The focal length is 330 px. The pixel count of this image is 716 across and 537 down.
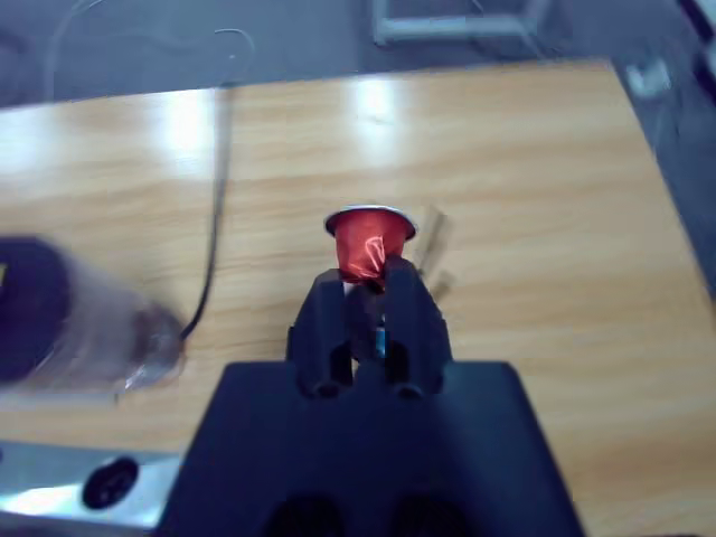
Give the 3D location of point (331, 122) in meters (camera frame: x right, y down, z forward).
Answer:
(-0.048, -0.222, 0.455)

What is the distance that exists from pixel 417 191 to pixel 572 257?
0.670 feet

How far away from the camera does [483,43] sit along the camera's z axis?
60.94 inches

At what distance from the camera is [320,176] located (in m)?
0.428

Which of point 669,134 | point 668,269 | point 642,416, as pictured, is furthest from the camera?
point 669,134

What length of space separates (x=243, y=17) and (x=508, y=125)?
5.637 ft

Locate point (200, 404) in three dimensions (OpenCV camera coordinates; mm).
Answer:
(-170, 123, 339)

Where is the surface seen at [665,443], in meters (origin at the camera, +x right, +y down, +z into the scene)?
(0.314, 0.168, 0.341)

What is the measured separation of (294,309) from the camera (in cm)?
37.3

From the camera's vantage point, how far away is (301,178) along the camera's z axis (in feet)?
1.399

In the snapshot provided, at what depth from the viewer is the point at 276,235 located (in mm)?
401

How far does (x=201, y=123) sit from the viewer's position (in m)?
0.450

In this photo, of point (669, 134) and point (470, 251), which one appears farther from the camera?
point (669, 134)

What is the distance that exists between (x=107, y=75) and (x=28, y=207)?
4.926 feet

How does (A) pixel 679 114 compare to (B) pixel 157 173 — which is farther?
(A) pixel 679 114

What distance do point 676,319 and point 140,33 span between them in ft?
7.209

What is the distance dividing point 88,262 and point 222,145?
21.3 cm

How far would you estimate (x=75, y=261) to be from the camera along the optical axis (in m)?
0.219

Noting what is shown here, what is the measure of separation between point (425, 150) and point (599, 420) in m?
0.375

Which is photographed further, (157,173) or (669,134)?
(669,134)

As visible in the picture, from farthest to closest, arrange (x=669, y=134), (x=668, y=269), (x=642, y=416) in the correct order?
(x=669, y=134) → (x=668, y=269) → (x=642, y=416)

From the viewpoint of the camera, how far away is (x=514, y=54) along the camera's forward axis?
153.3cm

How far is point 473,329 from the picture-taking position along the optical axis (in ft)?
1.222
